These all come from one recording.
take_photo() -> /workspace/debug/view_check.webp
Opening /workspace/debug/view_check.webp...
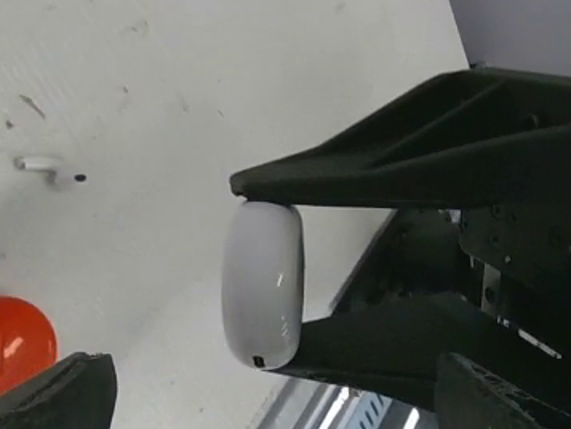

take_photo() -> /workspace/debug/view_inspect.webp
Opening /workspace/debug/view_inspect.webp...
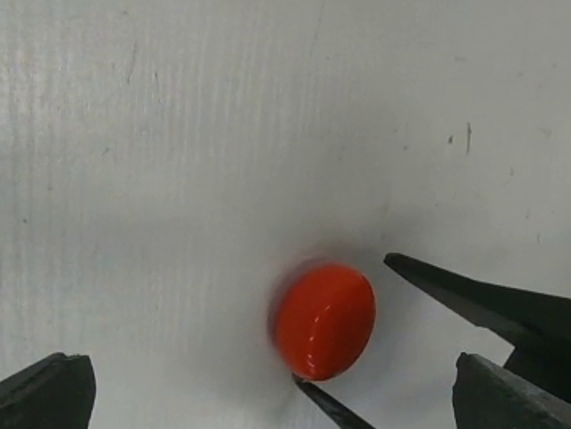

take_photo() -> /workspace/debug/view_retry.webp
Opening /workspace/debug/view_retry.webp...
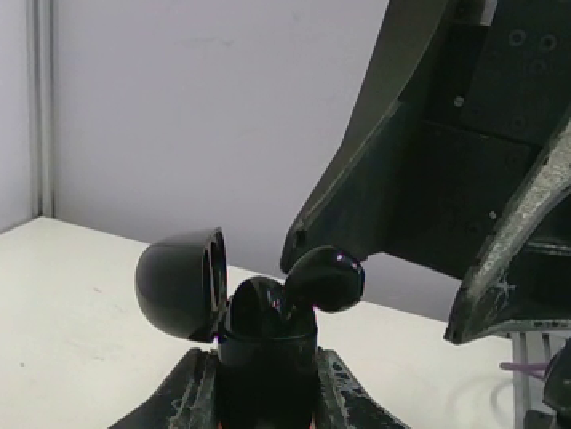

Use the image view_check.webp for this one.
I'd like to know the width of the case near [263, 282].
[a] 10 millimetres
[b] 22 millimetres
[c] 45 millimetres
b

